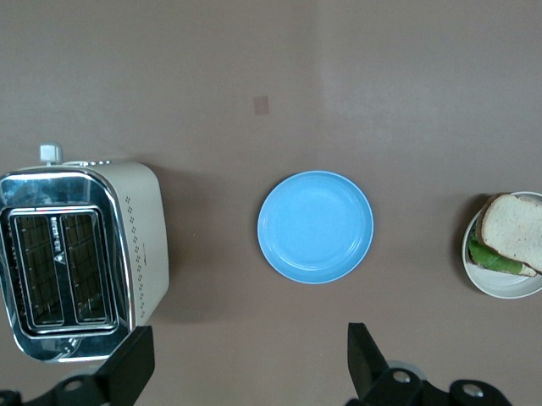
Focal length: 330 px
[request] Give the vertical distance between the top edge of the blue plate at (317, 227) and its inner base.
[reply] approximately 1.3 cm
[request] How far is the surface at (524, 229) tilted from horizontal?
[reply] approximately 5°
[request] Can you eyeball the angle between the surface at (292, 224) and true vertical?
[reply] approximately 89°
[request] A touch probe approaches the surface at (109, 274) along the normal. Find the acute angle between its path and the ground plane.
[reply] approximately 86°
